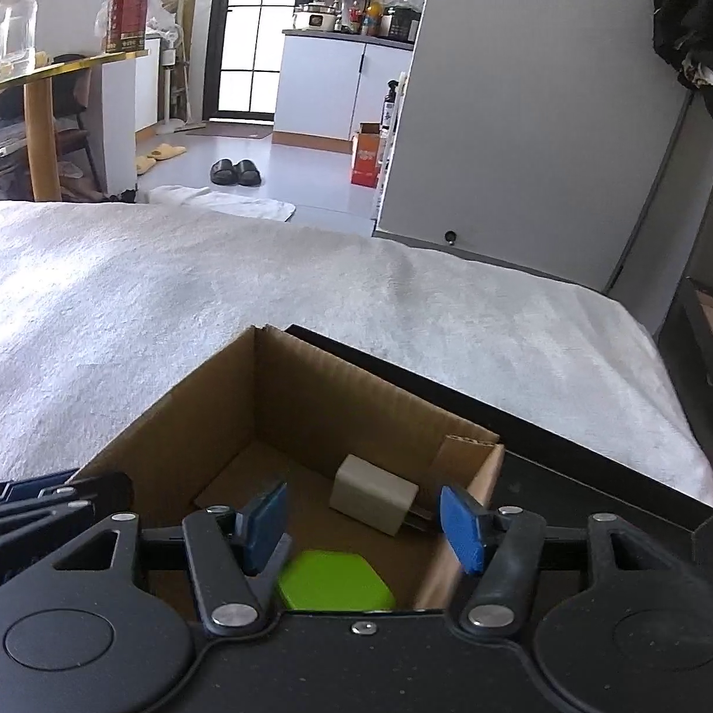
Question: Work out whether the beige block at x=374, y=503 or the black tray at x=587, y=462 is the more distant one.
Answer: the black tray

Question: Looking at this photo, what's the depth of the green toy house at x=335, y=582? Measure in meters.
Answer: 0.176 m

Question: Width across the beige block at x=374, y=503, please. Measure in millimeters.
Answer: 44 mm

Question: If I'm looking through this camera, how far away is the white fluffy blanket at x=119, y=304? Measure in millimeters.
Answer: 373 mm

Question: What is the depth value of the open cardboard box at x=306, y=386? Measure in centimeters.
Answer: 22.8 cm

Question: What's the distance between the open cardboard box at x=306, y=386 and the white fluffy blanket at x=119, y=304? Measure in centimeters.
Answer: 26.8 cm

